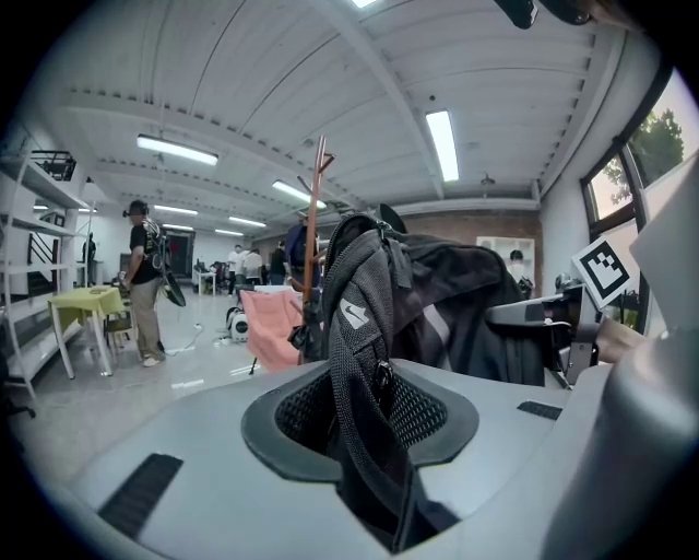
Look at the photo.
(1) how much further is the spot at pixel [348, 163] than the spot at pixel [245, 352] from the cam
Solution: approx. 0.59 m
(2) how much further is the spot at pixel [271, 232] than the spot at pixel [213, 383] from the cam
Solution: approx. 4.12 m
(3) What's the z-distance of the spot at pixel [225, 329] from the camera?
Solution: approx. 2.44 m
(4) So how far away from us is the spot at pixel [423, 168] in this picture?
Solution: approx. 2.37 m
(5) How far from the camera would you say the spot at pixel [287, 152] is?
Solution: approx. 2.16 m
